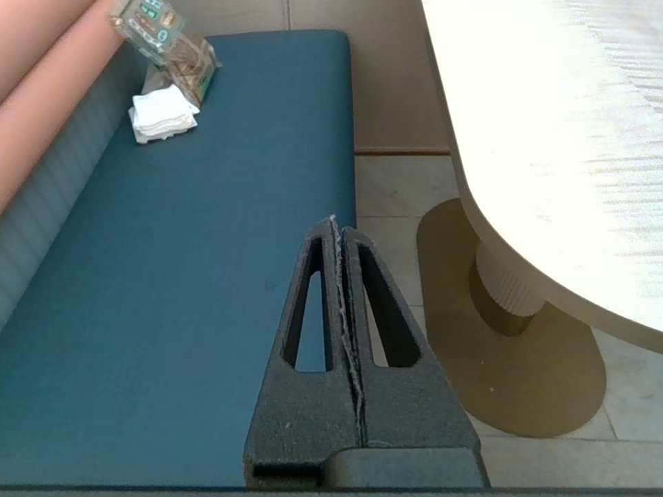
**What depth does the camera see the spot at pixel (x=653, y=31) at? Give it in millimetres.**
561

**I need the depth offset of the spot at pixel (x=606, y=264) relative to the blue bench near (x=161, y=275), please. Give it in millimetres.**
-386

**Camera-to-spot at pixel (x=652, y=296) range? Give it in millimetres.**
301

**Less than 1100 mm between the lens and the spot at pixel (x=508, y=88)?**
yes

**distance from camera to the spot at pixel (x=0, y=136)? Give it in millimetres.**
599

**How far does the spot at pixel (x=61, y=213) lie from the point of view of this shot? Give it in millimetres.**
789

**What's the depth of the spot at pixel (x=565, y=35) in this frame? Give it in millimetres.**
556

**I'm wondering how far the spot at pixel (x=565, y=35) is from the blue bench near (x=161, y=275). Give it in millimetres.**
643

